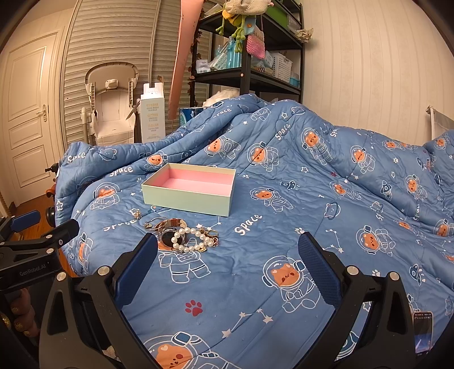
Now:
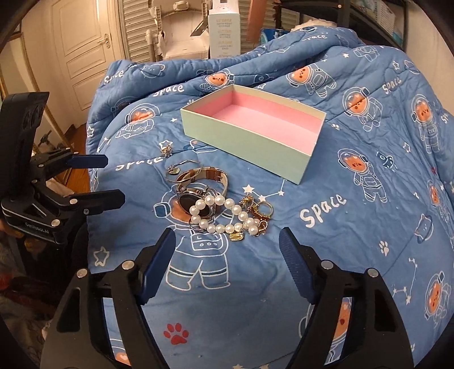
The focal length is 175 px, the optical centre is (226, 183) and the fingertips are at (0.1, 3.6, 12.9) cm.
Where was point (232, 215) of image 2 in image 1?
[195, 240]
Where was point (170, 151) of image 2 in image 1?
[140, 214]
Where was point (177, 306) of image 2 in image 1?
[187, 291]
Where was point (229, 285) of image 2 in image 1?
[211, 272]
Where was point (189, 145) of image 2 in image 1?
[151, 209]
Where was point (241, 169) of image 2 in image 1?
[191, 217]
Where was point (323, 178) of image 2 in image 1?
[243, 209]
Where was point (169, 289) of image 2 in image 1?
[177, 284]
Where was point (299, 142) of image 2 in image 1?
[221, 191]
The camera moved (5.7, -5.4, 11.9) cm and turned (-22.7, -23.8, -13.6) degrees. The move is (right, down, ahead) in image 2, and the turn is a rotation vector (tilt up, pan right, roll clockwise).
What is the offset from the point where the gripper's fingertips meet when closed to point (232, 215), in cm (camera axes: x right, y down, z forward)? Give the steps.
Match in image 1: (195, 240)
Lens distortion: too large to triangulate
Estimated depth ~ 18.4 cm
Right of the camera = (x - centre x) * depth / focal length = (232 - 226) * 18.4 / 175 = 0.6 cm
Down from the camera = (y - centre y) * depth / focal length = (215 - 183) * 18.4 / 175 = 3.4 cm
From the fingertips = (right, down, depth) - fingertips = (0.6, 3.4, 18.4) - (0.1, 3.6, 12.9) = (0.5, -0.2, 5.5) cm
Between the fingers? no
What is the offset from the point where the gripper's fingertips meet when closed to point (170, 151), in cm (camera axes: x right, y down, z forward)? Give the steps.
Match in image 1: (140, 214)
Lens distortion: too large to triangulate
Estimated depth ~ 25.1 cm
Right of the camera ~ -8.5 cm
Down from the camera ~ -4.8 cm
From the fingertips = (right, down, depth) - fingertips = (-8.5, -4.8, 25.1) - (0.1, 3.6, 12.9) = (-8.6, -8.4, 12.2) cm
Between the fingers? no
